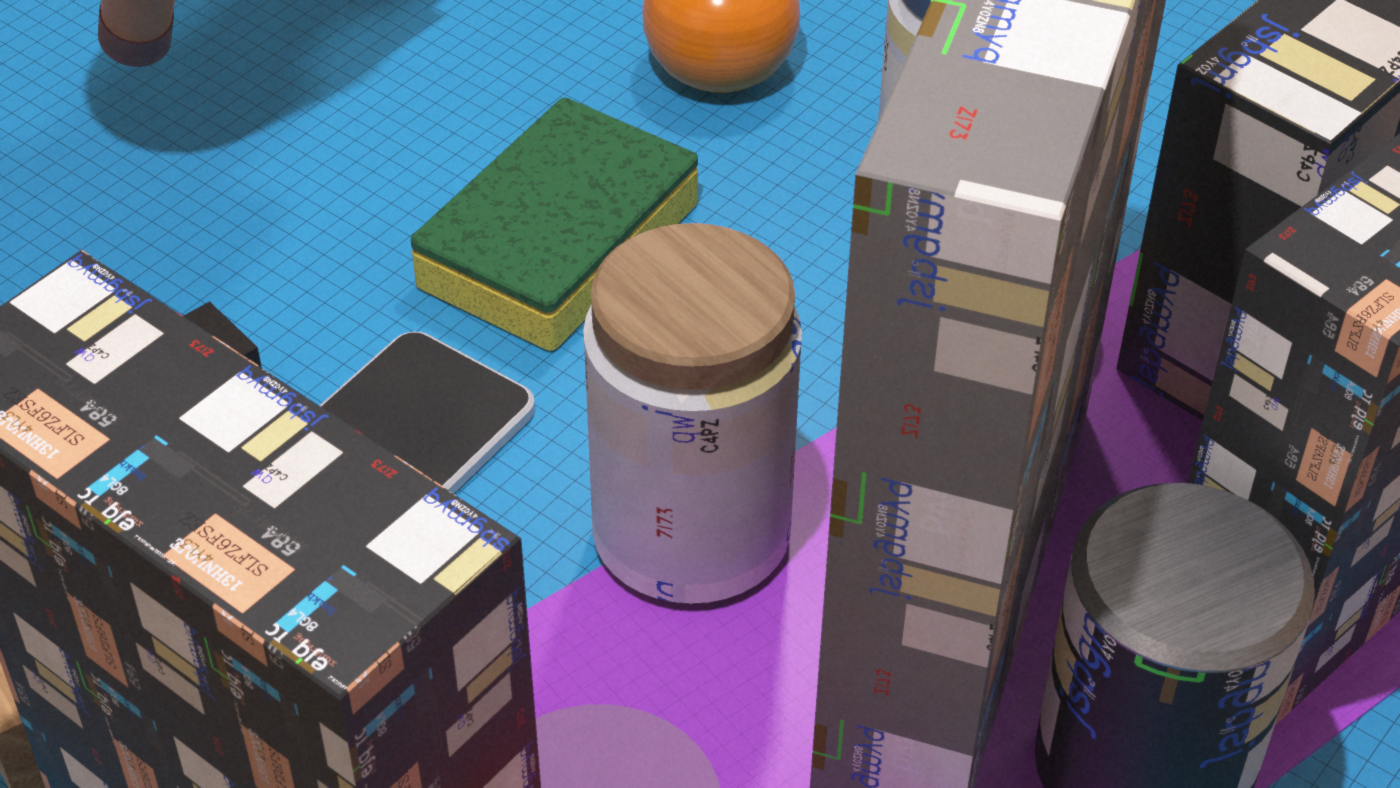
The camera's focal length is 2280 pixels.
- Distance of the jar at x=692, y=411 from the lens? I need it in centimeters. Roughly is fine.
= 74
- What distance is the sponge at x=551, y=220 from the camera at? I need it in centimeters. Roughly is fine.
= 93
- Relative to the camera, is the can at x=1172, y=642 farther off than the box at x=1250, y=167? Reply YES or NO.
= NO
- Please verify whether the lens is less than 50 cm from pixel x=757, y=505. Reply YES or NO.
= NO
